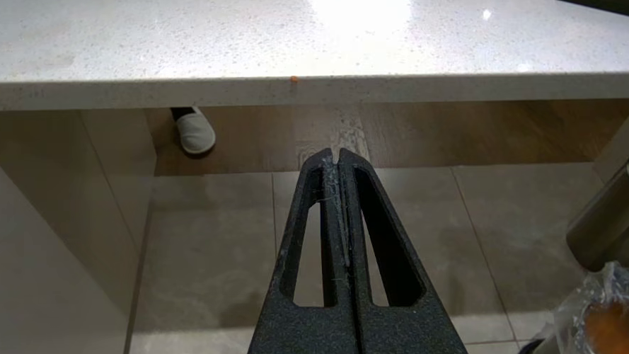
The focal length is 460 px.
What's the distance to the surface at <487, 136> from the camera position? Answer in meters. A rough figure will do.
1.75
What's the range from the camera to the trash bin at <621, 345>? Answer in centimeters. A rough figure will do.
102
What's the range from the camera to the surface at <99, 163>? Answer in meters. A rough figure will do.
0.91
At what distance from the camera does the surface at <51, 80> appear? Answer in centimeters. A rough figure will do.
47
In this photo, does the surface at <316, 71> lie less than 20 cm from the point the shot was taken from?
no
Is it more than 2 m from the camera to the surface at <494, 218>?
no
